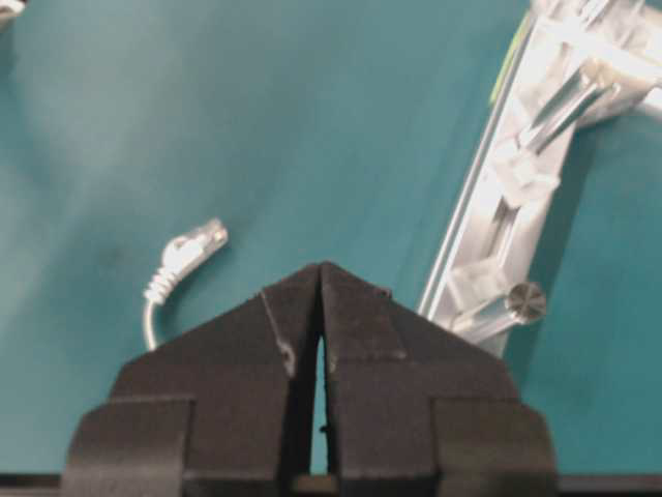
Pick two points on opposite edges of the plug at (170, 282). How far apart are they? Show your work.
Real span ≈ 4.9 cm
Opposite edges: (142, 325), (212, 219)
Apparent span = √((212 - 142)² + (325 - 219)²) = 127 px
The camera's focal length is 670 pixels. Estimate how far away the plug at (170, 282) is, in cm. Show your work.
Distance = focal length × real span / apparent span = 670 × 4.9 / 127 = 25.9 cm
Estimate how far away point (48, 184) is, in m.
0.268
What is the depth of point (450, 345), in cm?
9.5
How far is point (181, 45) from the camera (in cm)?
29.5
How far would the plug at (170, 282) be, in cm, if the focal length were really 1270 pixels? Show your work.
Distance = focal length × real span / apparent span = 1270 × 4.9 / 127 = 49.0 cm
